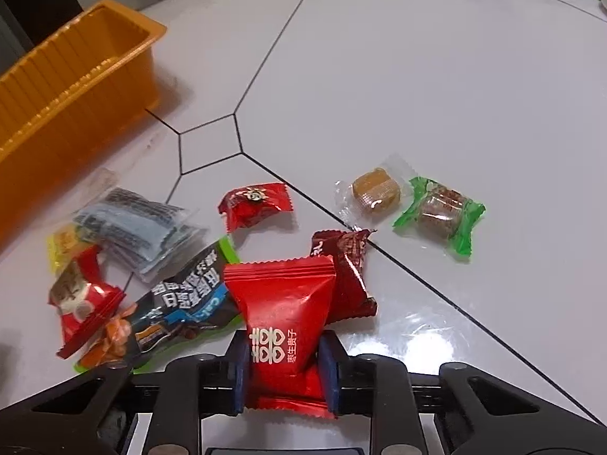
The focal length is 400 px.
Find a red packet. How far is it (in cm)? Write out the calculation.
Pixel: (283, 300)
Opposite edges: (279, 261), (279, 408)
Size in pixels = 408 - 261 = 147 px
Actual size: about 5.4 cm
Distance from the camera = focal length * actual size / size in pixels = 400 * 5.4 / 147 = 14.7 cm
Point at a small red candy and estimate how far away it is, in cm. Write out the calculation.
Pixel: (245, 206)
Opposite edges: (223, 214), (288, 193)
Size in pixels = sqrt((288 - 223)^2 + (214 - 193)^2) = 68 px
Actual size: about 3.8 cm
Distance from the camera = focal length * actual size / size in pixels = 400 * 3.8 / 68 = 22.4 cm
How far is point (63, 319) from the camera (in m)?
0.191
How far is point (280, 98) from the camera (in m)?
0.285
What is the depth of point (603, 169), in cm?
18.8
